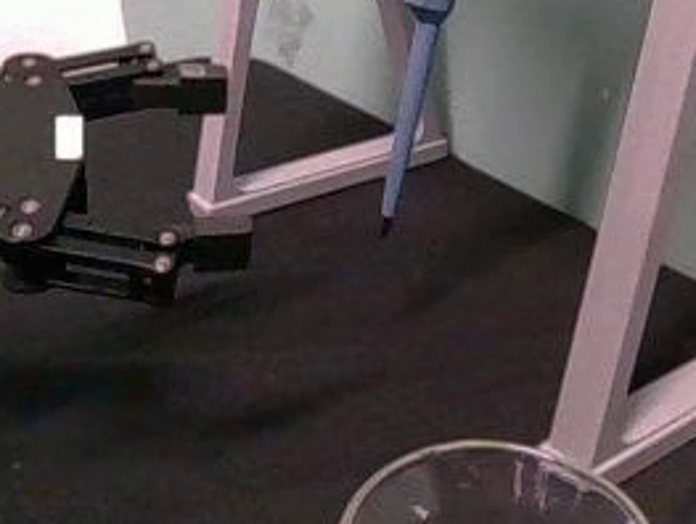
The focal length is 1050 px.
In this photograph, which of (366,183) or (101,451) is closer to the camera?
(101,451)

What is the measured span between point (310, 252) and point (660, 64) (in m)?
0.259

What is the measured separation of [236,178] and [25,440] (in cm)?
22.5

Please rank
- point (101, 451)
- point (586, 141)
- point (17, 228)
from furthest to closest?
point (586, 141) > point (101, 451) > point (17, 228)

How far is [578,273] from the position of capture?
1.699ft

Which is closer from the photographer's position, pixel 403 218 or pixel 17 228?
pixel 17 228

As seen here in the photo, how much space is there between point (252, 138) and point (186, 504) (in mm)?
360

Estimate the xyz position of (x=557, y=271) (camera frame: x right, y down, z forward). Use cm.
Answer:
(10.6, 0.5, 52.1)

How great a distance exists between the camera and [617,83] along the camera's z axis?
20.52 inches

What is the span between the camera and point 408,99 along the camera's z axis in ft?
1.366

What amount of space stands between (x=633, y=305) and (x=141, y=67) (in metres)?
0.194

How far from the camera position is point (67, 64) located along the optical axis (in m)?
0.375

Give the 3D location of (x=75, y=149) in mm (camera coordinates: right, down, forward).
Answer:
(-88, -37, 346)

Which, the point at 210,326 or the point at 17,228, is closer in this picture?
the point at 17,228

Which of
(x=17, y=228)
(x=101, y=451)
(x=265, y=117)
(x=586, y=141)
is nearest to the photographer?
(x=17, y=228)

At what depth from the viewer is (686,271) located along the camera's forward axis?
1.687 ft

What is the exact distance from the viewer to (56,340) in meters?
0.479

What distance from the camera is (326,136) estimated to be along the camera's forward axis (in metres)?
0.698

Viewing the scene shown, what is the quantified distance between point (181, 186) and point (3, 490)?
0.270m

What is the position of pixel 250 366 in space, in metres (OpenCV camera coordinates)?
(-0.041, 0.045, 0.456)

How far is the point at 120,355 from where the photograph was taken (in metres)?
0.466

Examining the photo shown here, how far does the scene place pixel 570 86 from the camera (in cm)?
55.1

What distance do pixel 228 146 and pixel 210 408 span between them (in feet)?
0.606
